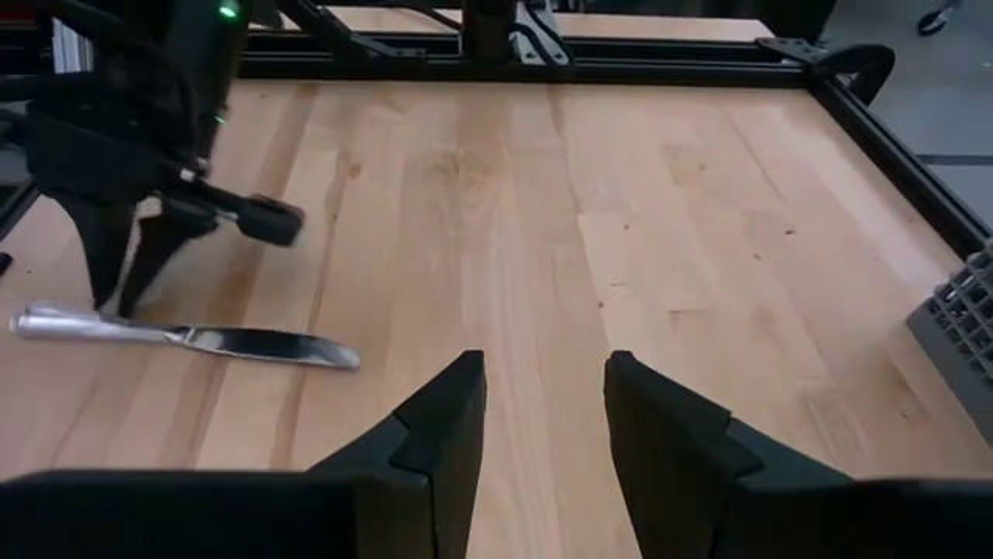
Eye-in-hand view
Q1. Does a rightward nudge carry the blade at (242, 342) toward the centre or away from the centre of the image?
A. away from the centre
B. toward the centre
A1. B

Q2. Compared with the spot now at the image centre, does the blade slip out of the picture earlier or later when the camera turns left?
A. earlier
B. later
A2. B

